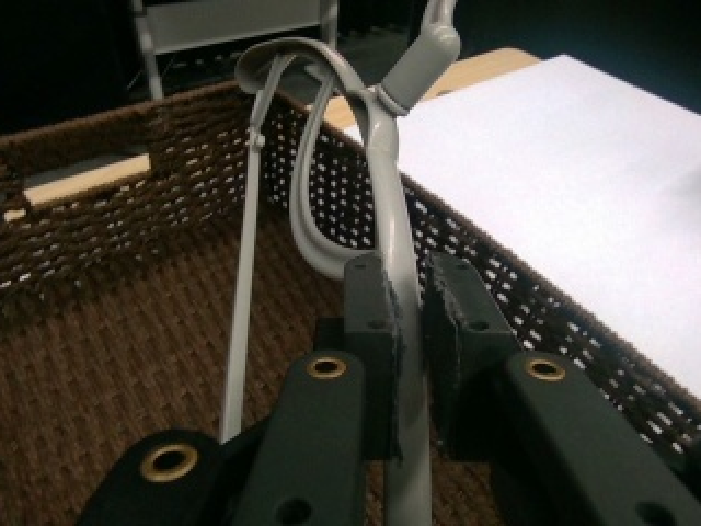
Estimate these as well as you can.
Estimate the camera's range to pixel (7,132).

~1.422 m.

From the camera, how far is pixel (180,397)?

~0.305 m.

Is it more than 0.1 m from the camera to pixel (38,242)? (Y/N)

Y.

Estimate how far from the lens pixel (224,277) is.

~0.375 m.

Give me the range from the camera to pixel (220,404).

~0.301 m.

